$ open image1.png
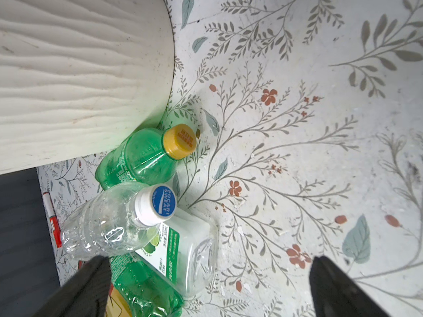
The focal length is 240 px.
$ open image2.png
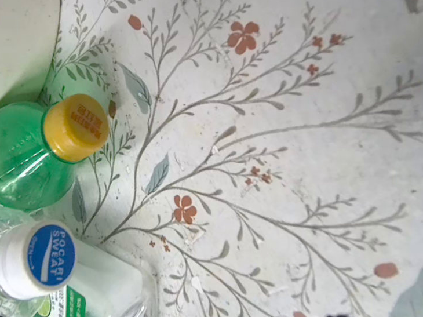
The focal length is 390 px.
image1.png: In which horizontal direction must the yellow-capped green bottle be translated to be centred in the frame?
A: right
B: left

A

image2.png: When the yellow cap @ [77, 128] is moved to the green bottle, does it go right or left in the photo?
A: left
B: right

A

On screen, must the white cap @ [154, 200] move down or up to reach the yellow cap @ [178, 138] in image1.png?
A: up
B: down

A

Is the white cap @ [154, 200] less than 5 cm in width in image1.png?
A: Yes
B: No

A

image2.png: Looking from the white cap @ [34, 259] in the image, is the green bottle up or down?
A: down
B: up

B

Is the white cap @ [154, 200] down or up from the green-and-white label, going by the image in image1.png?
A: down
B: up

B

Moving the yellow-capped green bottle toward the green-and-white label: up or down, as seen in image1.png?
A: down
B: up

A

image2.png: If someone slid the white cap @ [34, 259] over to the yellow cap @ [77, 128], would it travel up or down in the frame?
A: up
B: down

A

